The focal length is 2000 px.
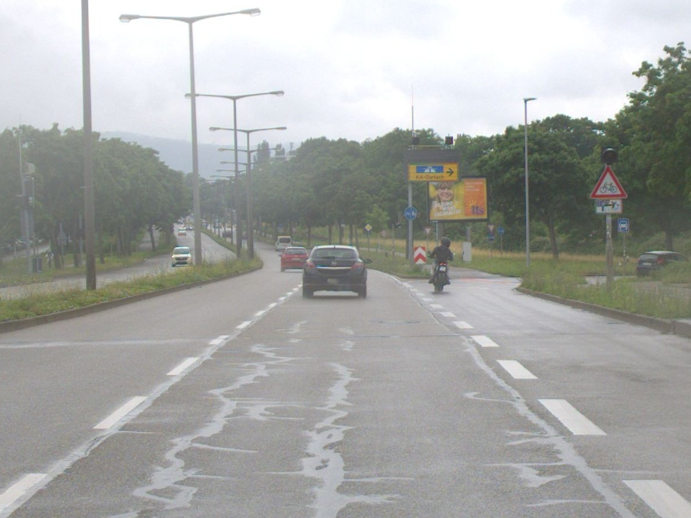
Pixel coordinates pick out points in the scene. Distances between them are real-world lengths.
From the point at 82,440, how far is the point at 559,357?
36.2 feet

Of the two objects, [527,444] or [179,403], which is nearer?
[527,444]

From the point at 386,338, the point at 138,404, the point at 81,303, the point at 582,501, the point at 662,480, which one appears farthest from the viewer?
the point at 81,303

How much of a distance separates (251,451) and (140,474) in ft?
5.12

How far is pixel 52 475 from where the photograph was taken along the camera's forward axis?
1243 centimetres

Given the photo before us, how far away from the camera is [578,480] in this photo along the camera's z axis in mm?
12488

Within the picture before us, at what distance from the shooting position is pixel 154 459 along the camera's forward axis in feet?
43.7

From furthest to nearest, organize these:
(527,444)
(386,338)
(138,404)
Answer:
(386,338), (138,404), (527,444)

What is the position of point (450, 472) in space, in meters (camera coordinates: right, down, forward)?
(0.67, 1.36, 12.83)

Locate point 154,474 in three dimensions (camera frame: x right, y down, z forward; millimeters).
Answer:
(-1200, 1346, 12579)

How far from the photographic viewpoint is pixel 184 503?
36.4ft

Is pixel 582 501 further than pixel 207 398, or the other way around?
pixel 207 398

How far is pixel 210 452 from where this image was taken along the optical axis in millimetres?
13732

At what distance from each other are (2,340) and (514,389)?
9803 mm

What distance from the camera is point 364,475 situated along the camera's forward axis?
12588 mm

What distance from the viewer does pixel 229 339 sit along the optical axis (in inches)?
1093

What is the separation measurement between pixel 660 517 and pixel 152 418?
632 cm

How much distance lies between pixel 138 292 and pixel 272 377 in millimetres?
26577

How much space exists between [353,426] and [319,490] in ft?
12.9

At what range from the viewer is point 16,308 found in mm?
31510

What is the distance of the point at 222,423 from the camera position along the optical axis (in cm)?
1564

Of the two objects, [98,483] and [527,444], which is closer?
[98,483]

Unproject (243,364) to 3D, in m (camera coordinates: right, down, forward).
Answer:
(-1.15, 1.20, 22.70)
